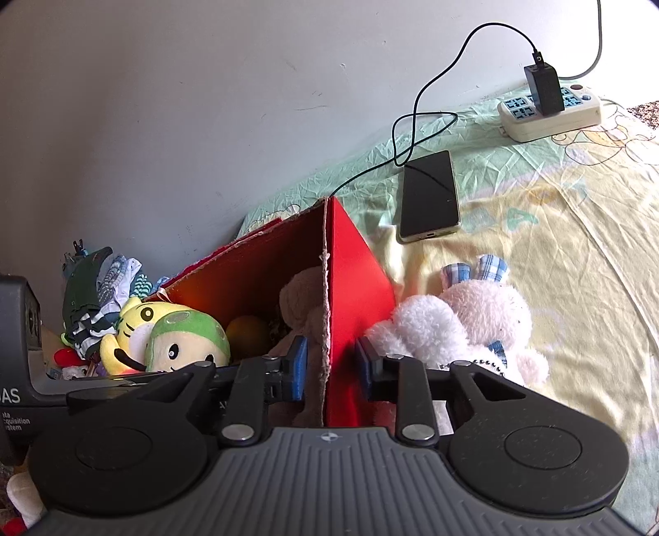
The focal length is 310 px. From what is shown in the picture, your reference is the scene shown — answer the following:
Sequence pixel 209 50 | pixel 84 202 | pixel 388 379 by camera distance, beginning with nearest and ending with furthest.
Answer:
pixel 388 379 → pixel 209 50 → pixel 84 202

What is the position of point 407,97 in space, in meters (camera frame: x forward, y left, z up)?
(0.492, -0.142, 0.316)

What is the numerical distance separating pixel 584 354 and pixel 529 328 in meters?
0.06

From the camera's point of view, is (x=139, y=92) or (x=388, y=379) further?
(x=139, y=92)

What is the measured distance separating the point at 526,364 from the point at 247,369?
18.8cm

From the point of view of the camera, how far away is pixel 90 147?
1.786 ft

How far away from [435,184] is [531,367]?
274mm

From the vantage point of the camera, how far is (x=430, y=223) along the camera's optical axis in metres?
0.34

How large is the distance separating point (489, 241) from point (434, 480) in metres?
0.29

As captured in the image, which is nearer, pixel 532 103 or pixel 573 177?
pixel 573 177

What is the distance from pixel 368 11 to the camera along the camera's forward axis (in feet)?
1.24

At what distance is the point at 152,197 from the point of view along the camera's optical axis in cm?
66.4

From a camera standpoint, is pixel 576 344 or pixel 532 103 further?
pixel 532 103

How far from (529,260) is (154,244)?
874 millimetres

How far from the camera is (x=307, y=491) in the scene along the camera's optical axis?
1.66 inches

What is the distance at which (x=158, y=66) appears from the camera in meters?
0.43

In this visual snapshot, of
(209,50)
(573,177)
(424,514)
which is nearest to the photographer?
(424,514)

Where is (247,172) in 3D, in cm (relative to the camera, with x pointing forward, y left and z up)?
(62.1, 17.8, 20.5)

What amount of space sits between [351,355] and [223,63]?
1.817 ft

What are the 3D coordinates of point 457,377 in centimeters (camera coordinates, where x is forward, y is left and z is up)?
(7.8, -3.6, -3.1)

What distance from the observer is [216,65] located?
1.474 ft

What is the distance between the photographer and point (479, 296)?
187mm

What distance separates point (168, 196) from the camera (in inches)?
26.05
